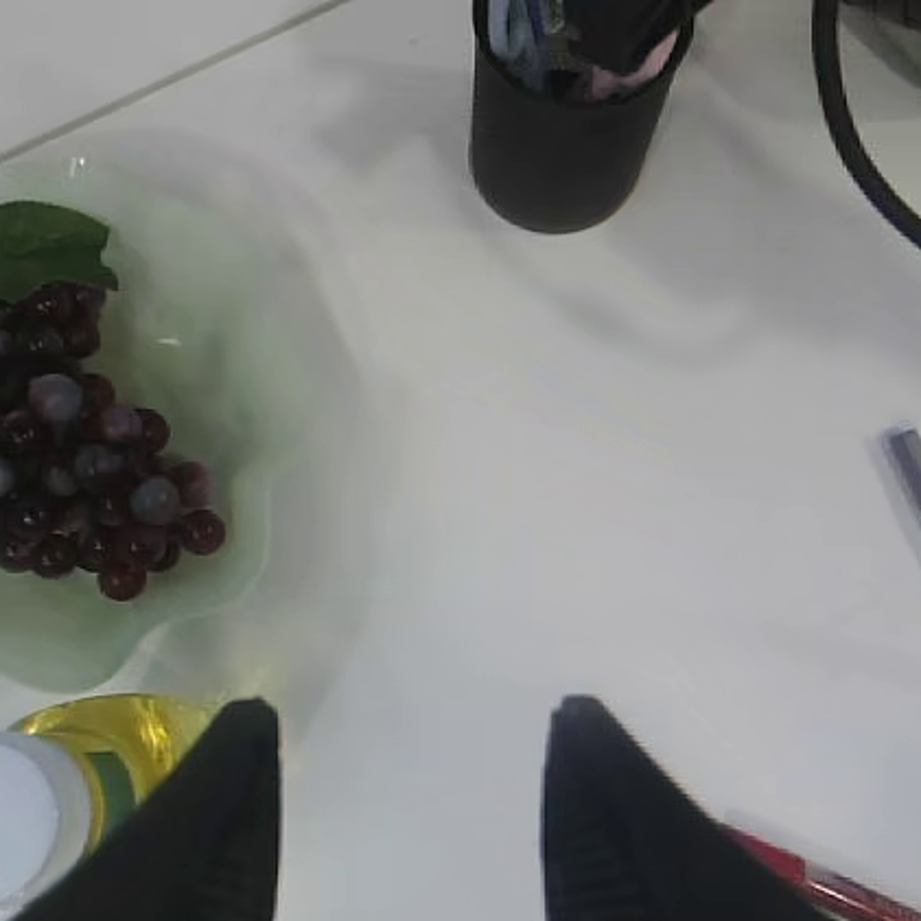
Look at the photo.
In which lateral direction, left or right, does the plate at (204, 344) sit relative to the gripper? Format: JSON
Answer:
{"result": "left"}
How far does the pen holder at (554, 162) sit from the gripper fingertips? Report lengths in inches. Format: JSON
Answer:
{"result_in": 14.4}
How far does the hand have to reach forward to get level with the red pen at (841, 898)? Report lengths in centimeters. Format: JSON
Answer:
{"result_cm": 23.6}
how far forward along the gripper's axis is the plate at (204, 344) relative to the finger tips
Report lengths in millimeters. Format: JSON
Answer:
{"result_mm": 372}
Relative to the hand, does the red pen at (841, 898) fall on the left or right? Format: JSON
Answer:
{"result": "right"}
